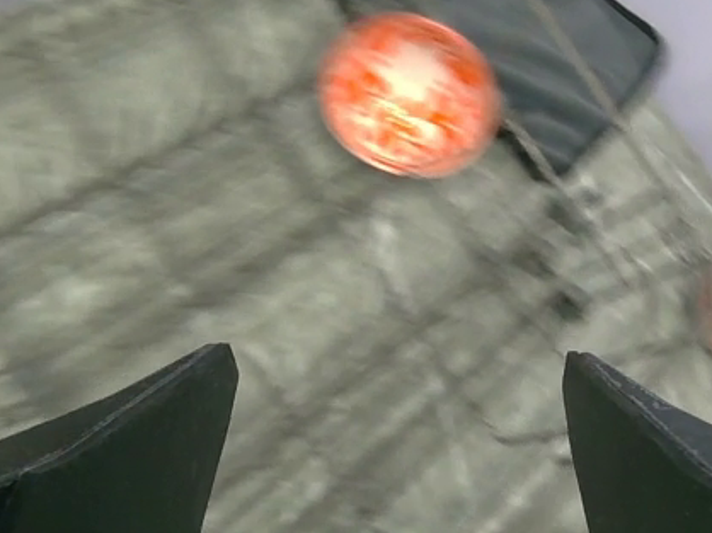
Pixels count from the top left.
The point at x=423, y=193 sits 55.1 centimeters from the camera.
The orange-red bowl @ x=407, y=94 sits 49.4 centimeters from the camera.
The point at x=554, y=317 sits 55.8 centimeters from the camera.
